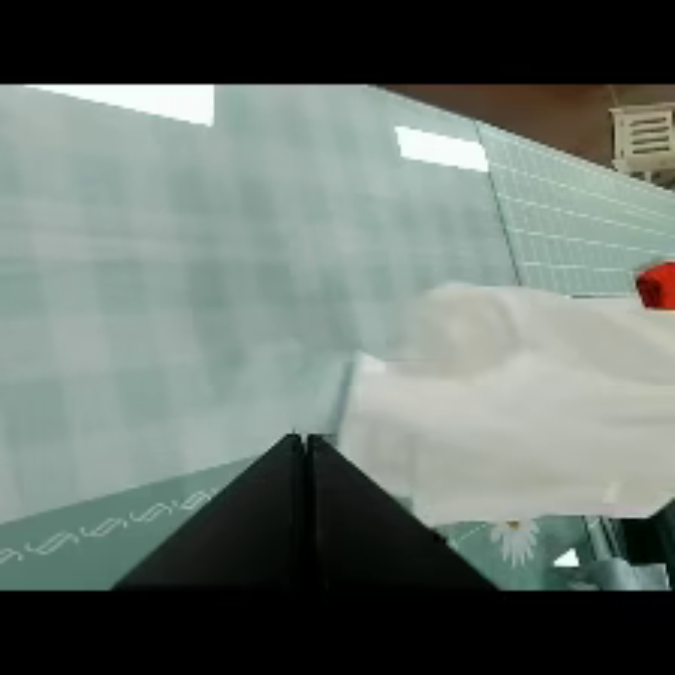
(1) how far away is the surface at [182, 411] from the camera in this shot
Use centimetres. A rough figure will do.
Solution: Around 50 centimetres
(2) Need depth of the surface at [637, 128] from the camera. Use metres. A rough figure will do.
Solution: Around 4.32 metres
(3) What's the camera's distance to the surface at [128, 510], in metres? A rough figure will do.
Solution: Around 0.45 metres
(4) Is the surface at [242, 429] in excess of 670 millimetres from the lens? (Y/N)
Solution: N
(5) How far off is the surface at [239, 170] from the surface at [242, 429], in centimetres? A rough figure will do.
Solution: Around 22 centimetres
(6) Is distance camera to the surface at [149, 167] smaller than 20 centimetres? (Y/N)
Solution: N
